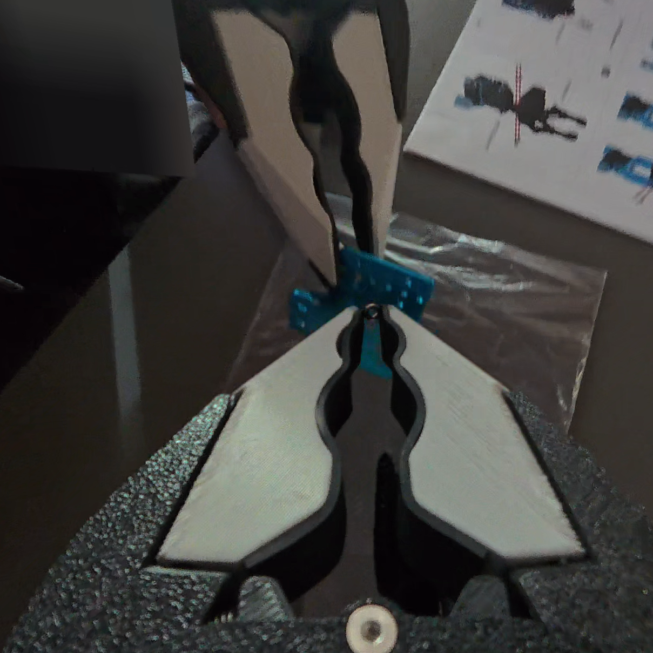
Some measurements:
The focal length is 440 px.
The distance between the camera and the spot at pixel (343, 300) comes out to 0.193m.
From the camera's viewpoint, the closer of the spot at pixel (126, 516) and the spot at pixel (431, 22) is the spot at pixel (126, 516).
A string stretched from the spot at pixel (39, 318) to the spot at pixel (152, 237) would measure 0.076m.
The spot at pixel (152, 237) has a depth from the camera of 0.272m.
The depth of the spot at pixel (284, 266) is 0.255m.
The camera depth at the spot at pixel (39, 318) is 0.265m.
